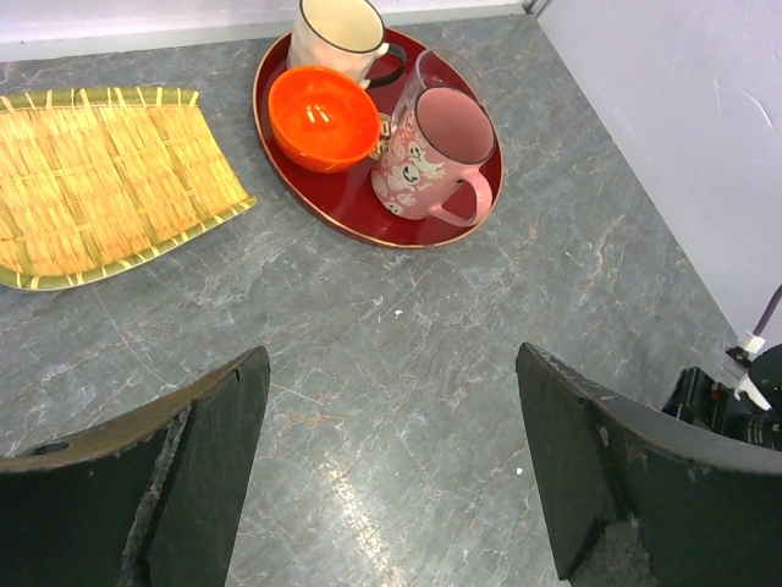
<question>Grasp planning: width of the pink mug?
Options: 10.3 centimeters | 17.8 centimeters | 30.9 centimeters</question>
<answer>10.3 centimeters</answer>
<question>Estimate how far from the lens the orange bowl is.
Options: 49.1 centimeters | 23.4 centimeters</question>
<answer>49.1 centimeters</answer>
